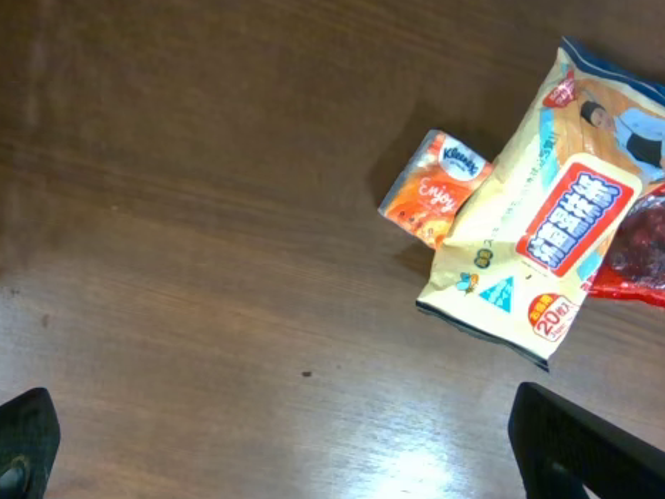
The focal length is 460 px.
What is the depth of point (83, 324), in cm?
37.0
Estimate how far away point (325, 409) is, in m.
0.401
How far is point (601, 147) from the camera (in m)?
0.312
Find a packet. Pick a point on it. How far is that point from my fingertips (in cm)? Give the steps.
Where the fingertips would meet: at (283, 411), depth ≈ 9.5 cm
Packet: at (610, 133), depth ≈ 31.4 cm
Ahead = object depth - fingertip depth = 31.4 - 9.5 = 21.9 cm
Right of the fingertips ≈ 22.1 cm
Down from the fingertips ≈ -11.2 cm
Distance = √(ahead² + right² + down²) = √(21.9² + 22.1² + (-11.2)²) = 33.1 cm
